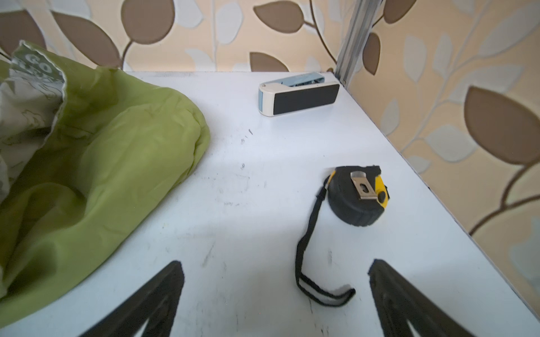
Which side of the fingers is the metal slider near (x=366, y=192) on, and how far over? [centimeters] right 9.8 centimetres
Need depth of the metal slider near (x=366, y=192) from the camera. [centimeters] 20.3 centimetres
